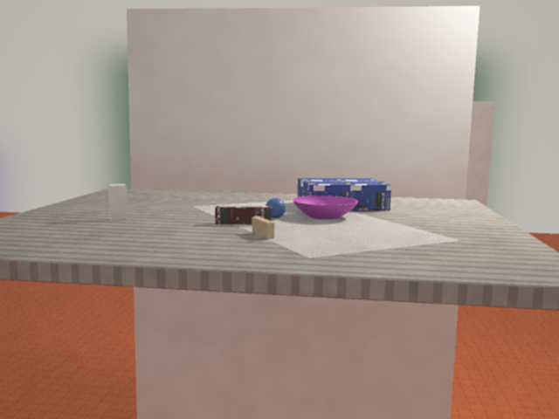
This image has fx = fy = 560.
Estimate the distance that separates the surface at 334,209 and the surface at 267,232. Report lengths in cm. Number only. 19.7
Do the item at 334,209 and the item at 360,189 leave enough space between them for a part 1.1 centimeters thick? No
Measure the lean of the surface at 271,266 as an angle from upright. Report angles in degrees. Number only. 90
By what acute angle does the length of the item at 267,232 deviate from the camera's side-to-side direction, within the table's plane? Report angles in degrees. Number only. 64
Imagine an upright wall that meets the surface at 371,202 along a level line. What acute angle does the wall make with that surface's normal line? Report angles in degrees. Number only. 90
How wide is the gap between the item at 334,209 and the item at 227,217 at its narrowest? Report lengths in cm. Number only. 6.5
